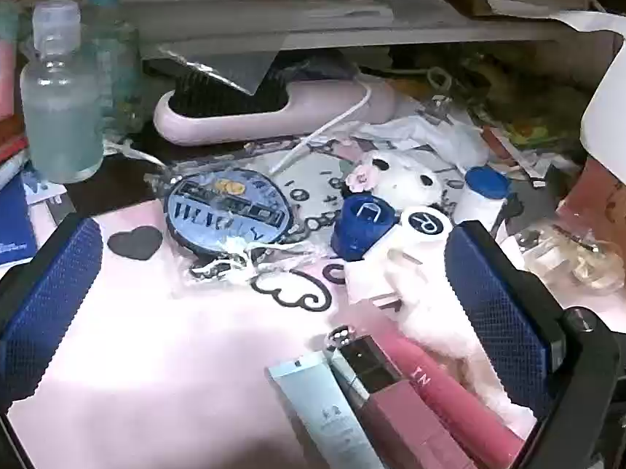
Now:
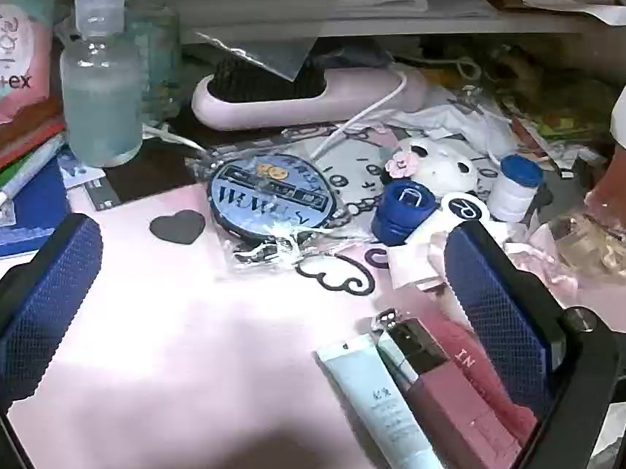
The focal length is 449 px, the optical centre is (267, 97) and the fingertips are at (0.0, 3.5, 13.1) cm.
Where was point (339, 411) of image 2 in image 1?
[290, 429]
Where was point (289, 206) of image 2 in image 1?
[244, 222]
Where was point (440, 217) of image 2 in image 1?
[398, 231]
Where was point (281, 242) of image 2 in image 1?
[234, 258]
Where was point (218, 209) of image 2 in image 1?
[174, 225]
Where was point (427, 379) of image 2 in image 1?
[379, 398]
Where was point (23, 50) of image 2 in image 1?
out of view
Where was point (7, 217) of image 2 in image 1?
out of view
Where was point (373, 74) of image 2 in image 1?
[337, 86]
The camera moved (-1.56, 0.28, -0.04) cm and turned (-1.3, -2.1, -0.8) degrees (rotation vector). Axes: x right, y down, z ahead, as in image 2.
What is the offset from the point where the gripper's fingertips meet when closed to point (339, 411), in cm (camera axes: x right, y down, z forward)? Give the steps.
In image 1: (290, 429)
Lens distortion: too large to triangulate
Depth by eye ~ 14.1 cm
Right of the camera ~ 2.8 cm
Down from the camera ~ 12.2 cm
From the fingertips = (right, down, depth) - fingertips = (2.8, 12.2, 14.1) - (0.0, 3.5, 13.1) = (2.8, 8.7, 1.0) cm
Between the fingers? no
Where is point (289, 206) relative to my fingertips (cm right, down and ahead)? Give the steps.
In image 1: (244, 222)
Lens distortion: small
With the camera's turn undone = (244, 222) rotated by (1.3, 2.1, 0.8) degrees = (259, 211)
Disparity in x = 259 - 289 = -30 px
Pixels from centre = 259 - 267 = -8 px
Depth = (focal length * move right - pixels from centre * move ahead) / disparity = (449 * (-1.56) - (-8) * (-0.04)) / (-30) = (-700.44 - 0.32) / (-30) = -700.76 / (-30) = 23.4 cm
Right of the camera ~ 1.2 cm
Down from the camera ~ 5.8 cm
From the fingertips = (right, down, depth) - fingertips = (1.2, 5.8, 23.4) - (0.0, 3.5, 13.1) = (1.2, 2.3, 10.3) cm
Between the fingers? no
